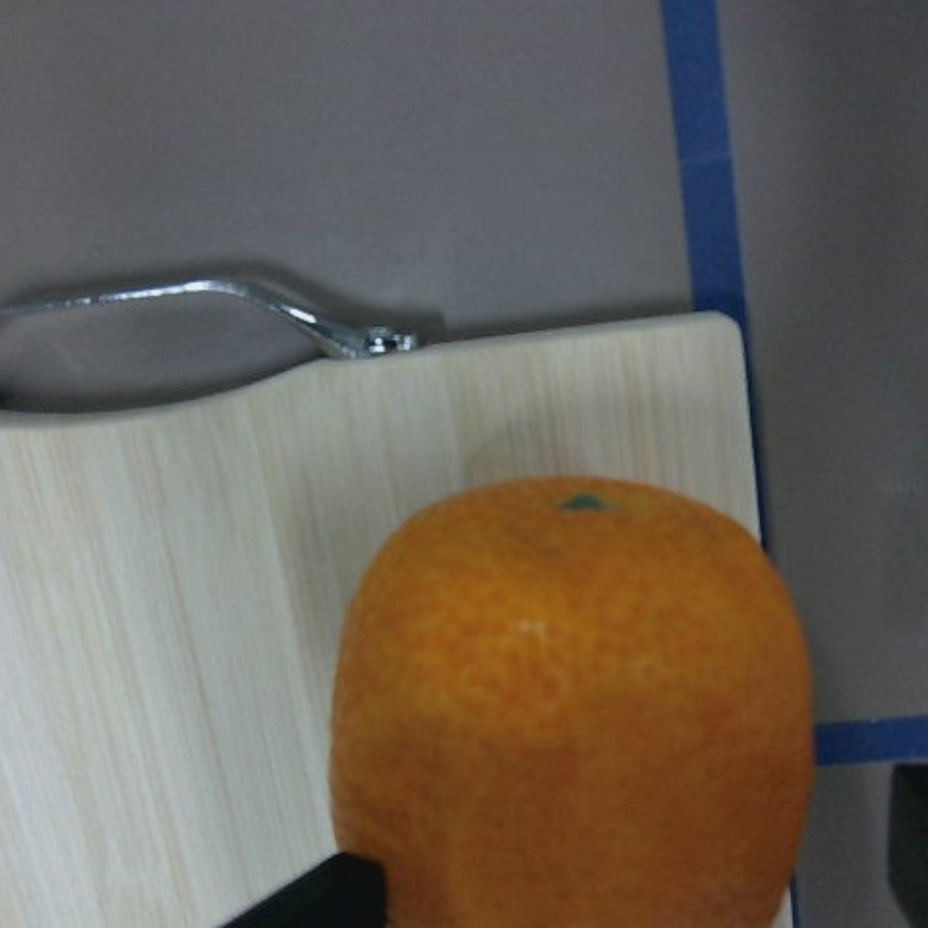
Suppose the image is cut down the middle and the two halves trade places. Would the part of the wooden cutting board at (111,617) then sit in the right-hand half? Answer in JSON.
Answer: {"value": "yes"}
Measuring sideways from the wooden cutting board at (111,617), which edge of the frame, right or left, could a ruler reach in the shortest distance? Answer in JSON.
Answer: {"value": "left"}
